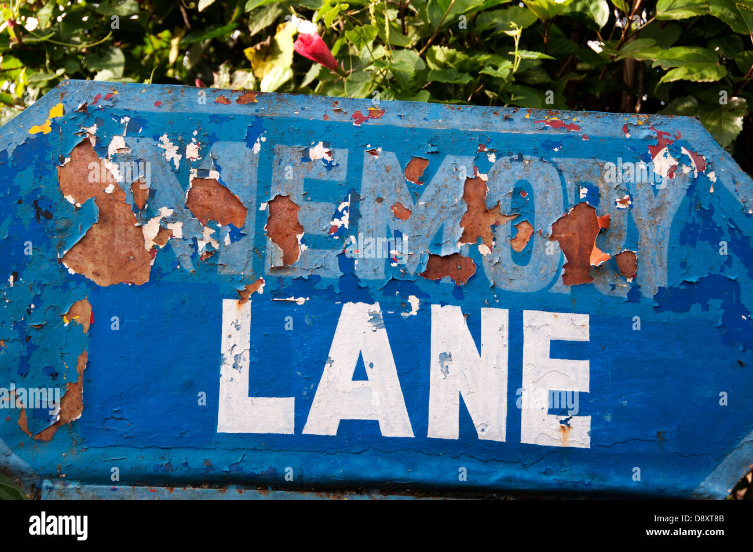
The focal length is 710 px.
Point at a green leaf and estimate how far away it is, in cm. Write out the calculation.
Position in the image: (504, 19)
Edges: (474, 22), (535, 15)
Size in the image = √((535 − 474)² + (22 − 15)²) = 61 px
Real size ≈ 6.0 cm
Distance from the camera = focal length × real size ÷ size in the image = 710 × 6.0 ÷ 61 = 69.8 cm
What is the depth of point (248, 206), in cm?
58.2
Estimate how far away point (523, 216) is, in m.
0.59
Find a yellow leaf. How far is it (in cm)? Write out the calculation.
Position in the image: (275, 52)
Edges: (253, 74), (294, 25)
Size in the image = √((294 − 253)² + (74 − 25)²) = 64 px
Real size ≈ 6.5 cm
Distance from the camera = focal length × real size ÷ size in the image = 710 × 6.5 ÷ 64 = 72.1 cm
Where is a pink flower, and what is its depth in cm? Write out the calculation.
Position in the image: (315, 50)
Edges: (298, 37), (336, 66)
Size in the image = √((336 − 298)² + (66 − 37)²) = 48 px
Real size ≈ 4.4 cm
Distance from the camera = focal length × real size ÷ size in the image = 710 × 4.4 ÷ 48 = 65.1 cm
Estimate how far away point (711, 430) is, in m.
0.58
